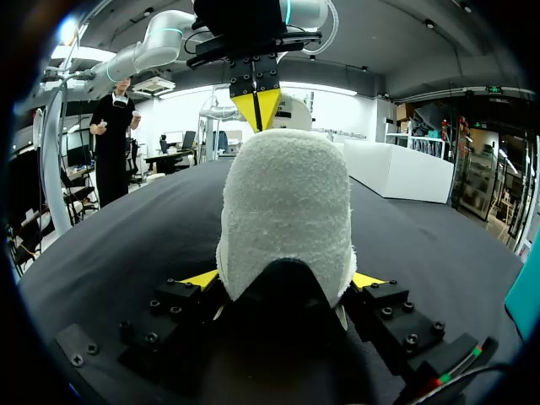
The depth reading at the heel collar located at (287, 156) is 66 mm.
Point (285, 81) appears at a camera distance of 3762 mm.
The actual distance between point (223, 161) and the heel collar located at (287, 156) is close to 889 mm.
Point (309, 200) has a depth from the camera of 67 mm.
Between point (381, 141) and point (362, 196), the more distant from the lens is point (381, 141).
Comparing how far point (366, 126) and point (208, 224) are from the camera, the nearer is point (208, 224).
